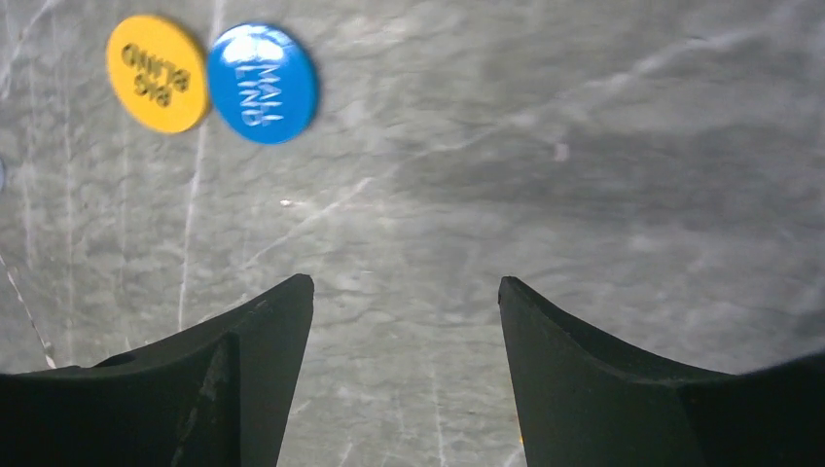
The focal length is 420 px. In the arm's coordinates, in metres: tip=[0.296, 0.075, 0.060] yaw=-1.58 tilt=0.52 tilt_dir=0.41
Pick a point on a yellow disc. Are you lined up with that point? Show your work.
Yellow disc: pixel (156, 58)
Spot straight below the gripper: (434, 228)
Offset right in the image: about -0.125 m
Offset up in the image: about 0.075 m
Image right, in the arm's axes = (cos(yaw), sin(yaw)) = (cos(-1.58), sin(-1.58)) = (-0.009, -1.000)
Image up, in the arm's axes = (-sin(yaw), cos(yaw)) = (1.000, -0.009)
Move = offset right * image right + offset up * image up = -0.125 * (-0.009, -1.000) + 0.075 * (1.000, -0.009) = (0.076, 0.124) m
Goal = tip + move = (0.296, 0.075) + (0.076, 0.124) = (0.372, 0.199) m
Length of the move = sqrt(0.076^2 + 0.124^2) = 0.145 m
Lined up (within 0.02 m)? 0.145 >= 0.02, so no
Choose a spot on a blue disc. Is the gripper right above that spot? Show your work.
Blue disc: pixel (262, 70)
Spot straight below the gripper: (434, 228)
Offset right in the image: about -0.073 m
Offset up in the image: about 0.069 m
Image right, in the arm's axes = (cos(yaw), sin(yaw)) = (cos(-1.58), sin(-1.58)) = (-0.009, -1.000)
Image up, in the arm's axes = (-sin(yaw), cos(yaw)) = (1.000, -0.009)
Move = offset right * image right + offset up * image up = -0.073 * (-0.009, -1.000) + 0.069 * (1.000, -0.009) = (0.070, 0.072) m
Goal = tip + move = (0.296, 0.075) + (0.070, 0.072) = (0.366, 0.147) m
Length of the move = sqrt(0.070^2 + 0.072^2) = 0.100 m
Lined up (within 0.02 m)? 0.100 >= 0.02, so no
